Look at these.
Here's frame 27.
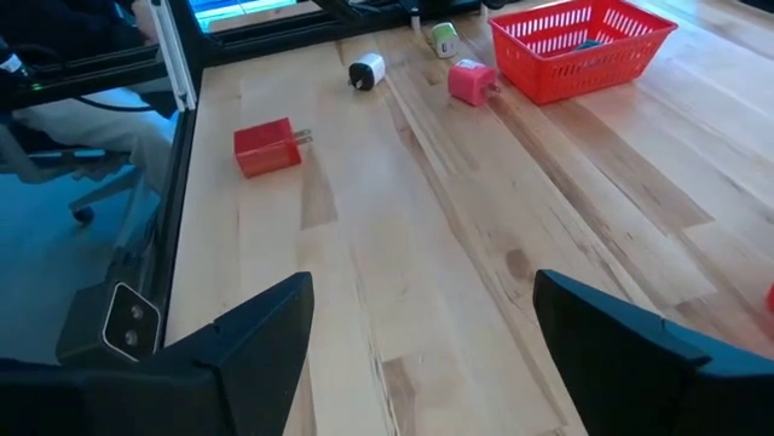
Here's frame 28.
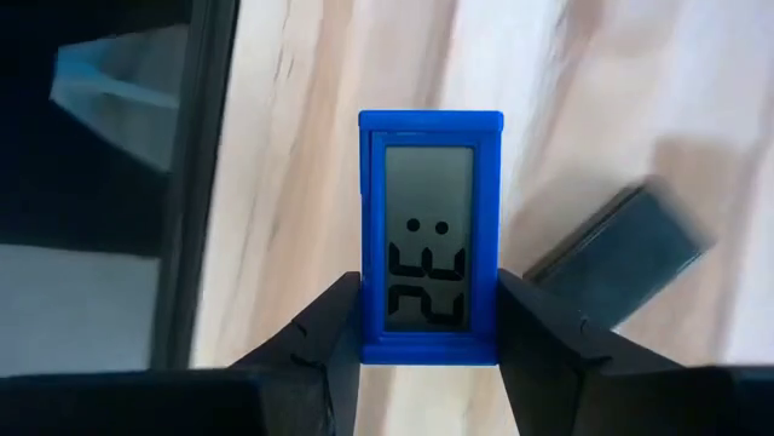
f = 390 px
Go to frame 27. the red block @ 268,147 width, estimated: 0.056 m
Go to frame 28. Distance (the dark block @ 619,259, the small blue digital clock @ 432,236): 0.091 m
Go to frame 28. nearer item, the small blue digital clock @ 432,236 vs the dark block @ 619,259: The small blue digital clock
